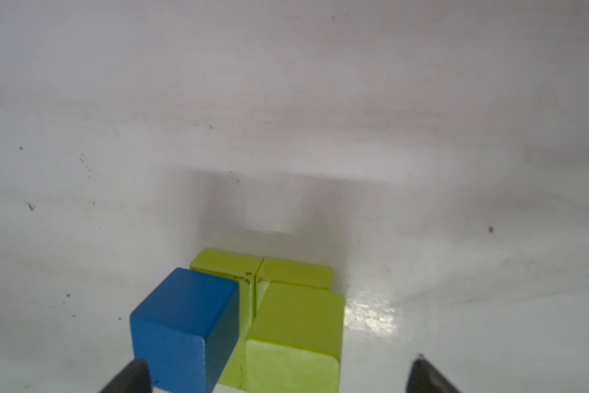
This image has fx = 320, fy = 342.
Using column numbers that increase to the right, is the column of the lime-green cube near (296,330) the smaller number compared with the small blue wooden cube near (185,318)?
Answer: No.
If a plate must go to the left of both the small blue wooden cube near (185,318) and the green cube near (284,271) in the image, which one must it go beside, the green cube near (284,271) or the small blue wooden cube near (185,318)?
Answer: The small blue wooden cube.
